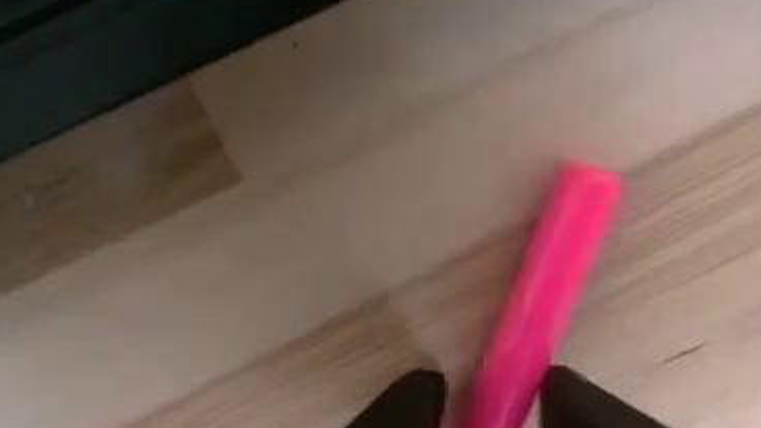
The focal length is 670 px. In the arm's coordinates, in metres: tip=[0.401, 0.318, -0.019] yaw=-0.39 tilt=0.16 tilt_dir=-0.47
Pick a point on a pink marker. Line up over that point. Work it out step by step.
Pink marker: at (509, 373)
Where the gripper would land: (489, 402)
Offset right in the picture ≈ -0.002 m
Offset up in the picture ≈ 0.014 m
Picture right, in the arm's axes = (cos(yaw), sin(yaw)) = (cos(-0.39), sin(-0.39)) = (0.925, -0.380)
Picture up, in the arm's axes = (-sin(yaw), cos(yaw)) = (0.380, 0.925)
Move = offset right * picture right + offset up * picture up = -0.002 * (0.925, -0.380) + 0.014 * (0.380, 0.925) = (0.003, 0.014) m
Target = tip + move = (0.401, 0.318) + (0.003, 0.014) = (0.404, 0.332) m
Length of the move = sqrt(0.003^2 + 0.014^2) = 0.014 m
Already lined up (within 0.02 m)? 0.014 < 0.02, so yes
